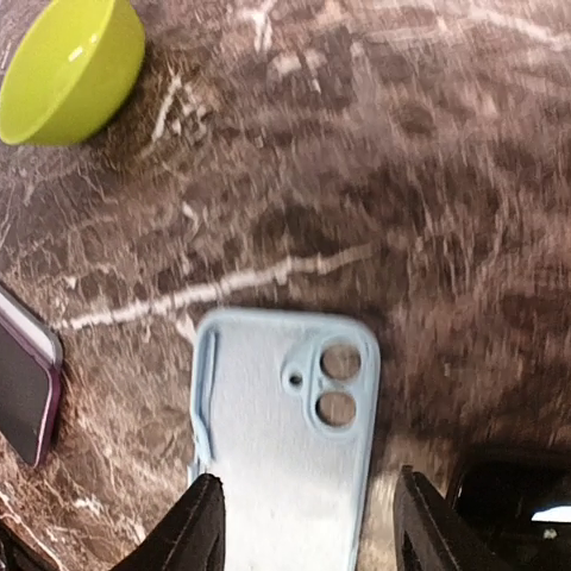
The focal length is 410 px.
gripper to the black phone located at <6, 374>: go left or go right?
left

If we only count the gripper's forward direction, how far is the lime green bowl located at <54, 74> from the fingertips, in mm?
192 mm

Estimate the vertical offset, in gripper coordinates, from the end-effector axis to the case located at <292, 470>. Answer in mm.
down by 45 mm

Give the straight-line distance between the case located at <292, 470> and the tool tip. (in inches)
2.5 in

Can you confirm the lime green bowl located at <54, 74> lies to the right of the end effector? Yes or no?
no

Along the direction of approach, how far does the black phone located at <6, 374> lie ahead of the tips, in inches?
4.1 in

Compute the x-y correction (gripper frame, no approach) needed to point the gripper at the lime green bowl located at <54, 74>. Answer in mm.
left by 174 mm and up by 125 mm

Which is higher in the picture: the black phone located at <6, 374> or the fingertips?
the black phone located at <6, 374>

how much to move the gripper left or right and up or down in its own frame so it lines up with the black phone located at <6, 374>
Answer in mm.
left by 200 mm and down by 56 mm

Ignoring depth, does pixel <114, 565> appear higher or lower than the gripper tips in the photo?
lower

